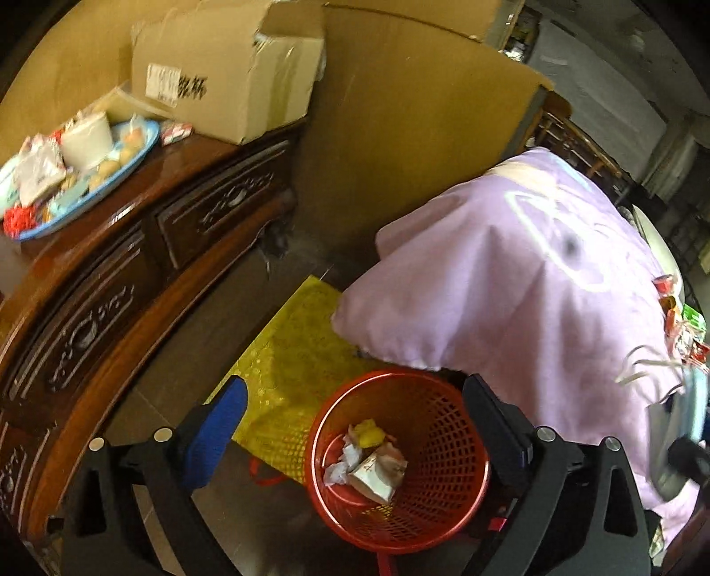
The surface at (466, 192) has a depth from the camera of 10 in.
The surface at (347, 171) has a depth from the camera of 23 in.
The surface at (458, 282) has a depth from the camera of 9 in.
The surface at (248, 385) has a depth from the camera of 16 in.
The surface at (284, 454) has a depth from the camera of 14 in.
